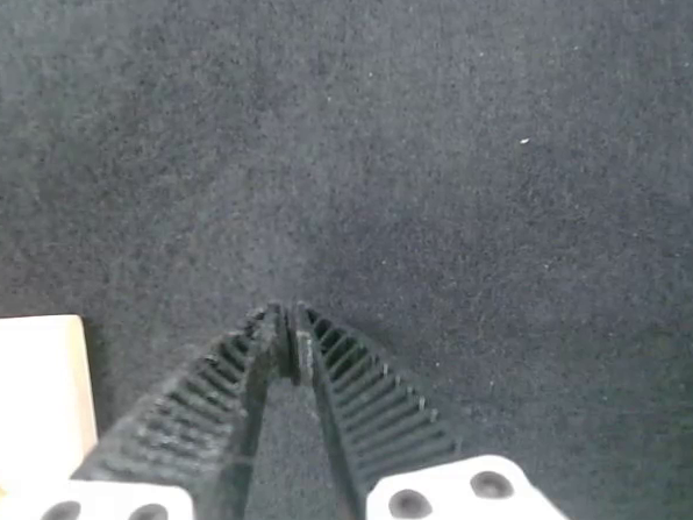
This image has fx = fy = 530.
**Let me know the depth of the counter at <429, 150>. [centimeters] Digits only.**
13.5

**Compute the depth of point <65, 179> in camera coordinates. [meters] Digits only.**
0.134

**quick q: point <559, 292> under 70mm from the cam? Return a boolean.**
False

